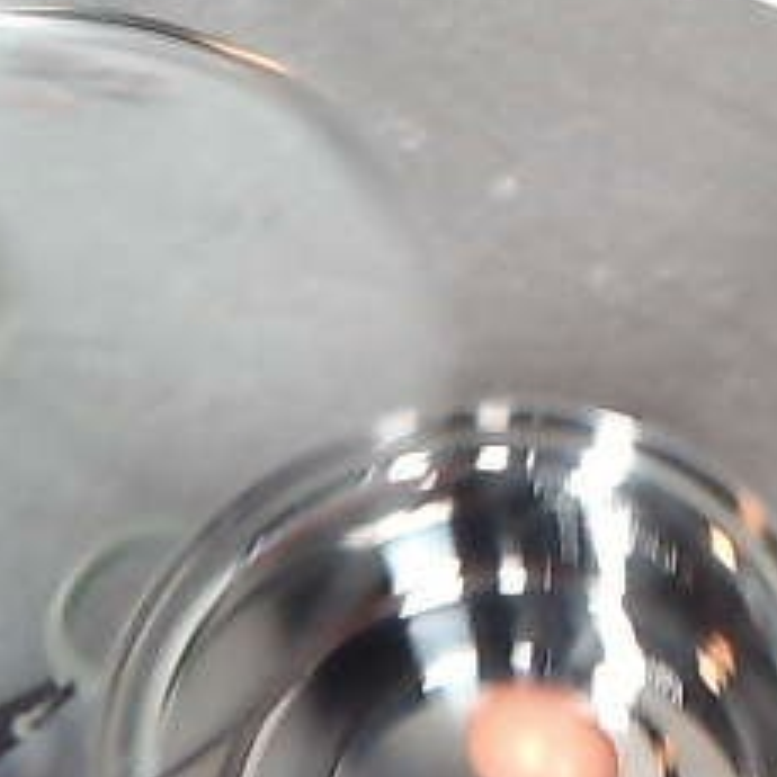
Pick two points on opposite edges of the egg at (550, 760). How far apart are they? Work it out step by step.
Real span ≈ 5.3 cm
Opposite edges: (471, 760), (616, 760)
Span in pixels = 616 − 471 = 145 px
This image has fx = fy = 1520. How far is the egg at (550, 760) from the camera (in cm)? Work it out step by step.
Depth = focal length × real span / span in pixels = 1520 × 5.3 / 145 = 55.6 cm
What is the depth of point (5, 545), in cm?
67.3
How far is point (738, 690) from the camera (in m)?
0.524
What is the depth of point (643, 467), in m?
0.503
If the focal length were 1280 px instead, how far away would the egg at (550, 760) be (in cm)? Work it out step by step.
Depth = focal length × real span / span in pixels = 1280 × 5.3 / 145 = 46.8 cm
